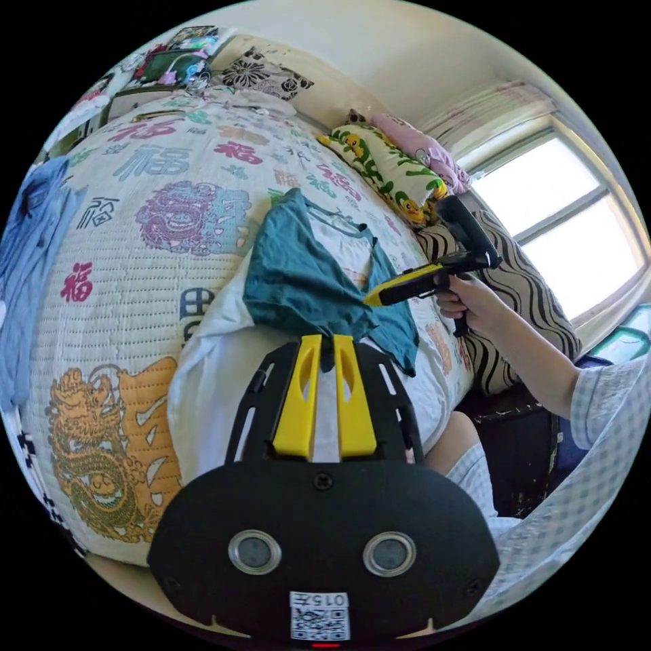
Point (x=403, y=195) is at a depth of 89.0cm.
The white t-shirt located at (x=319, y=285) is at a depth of 25.7cm.
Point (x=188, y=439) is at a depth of 12.9cm.
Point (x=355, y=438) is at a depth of 6.3cm.
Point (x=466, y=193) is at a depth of 100.6cm.
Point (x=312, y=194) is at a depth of 42.0cm.
